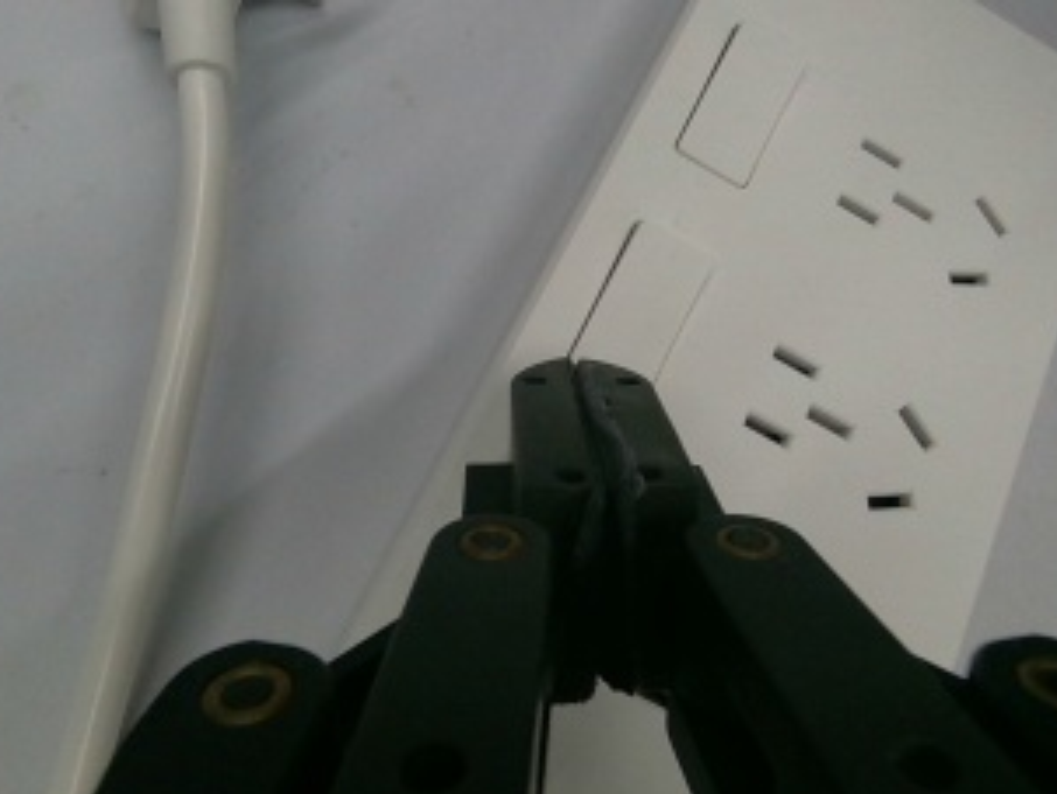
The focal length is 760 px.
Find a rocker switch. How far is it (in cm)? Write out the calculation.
Pixel: (638, 295)
Edges: (605, 287), (680, 325)
Apparent size = sqrt((680 - 605)^2 + (325 - 287)^2) = 84 px
True size: about 1.3 cm
Distance = focal length * true size / apparent size = 760 * 1.3 / 84 = 11.8 cm
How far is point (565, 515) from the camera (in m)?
0.078
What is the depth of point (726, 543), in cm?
7.4
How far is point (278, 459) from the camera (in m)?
0.127
